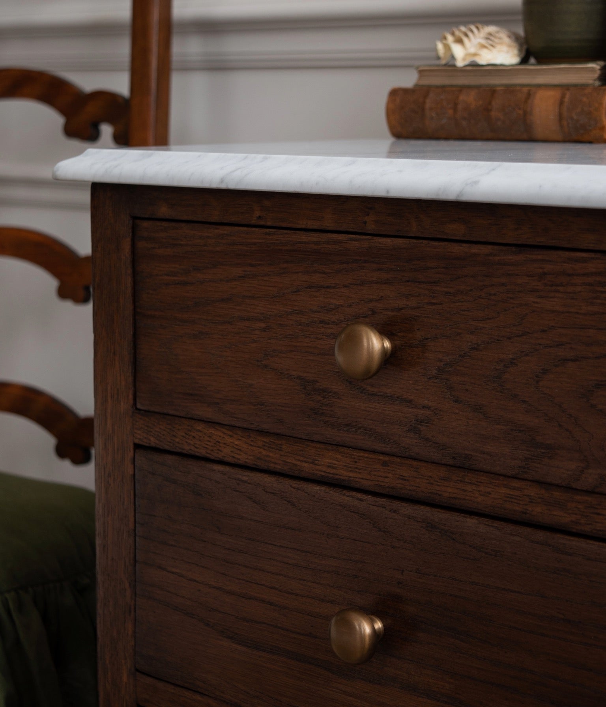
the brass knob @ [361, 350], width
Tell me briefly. Approximately 3.2 centimetres.
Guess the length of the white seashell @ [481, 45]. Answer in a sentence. It's about 6.8 centimetres long.
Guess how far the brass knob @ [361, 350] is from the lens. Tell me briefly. Looks like 69.8 centimetres.
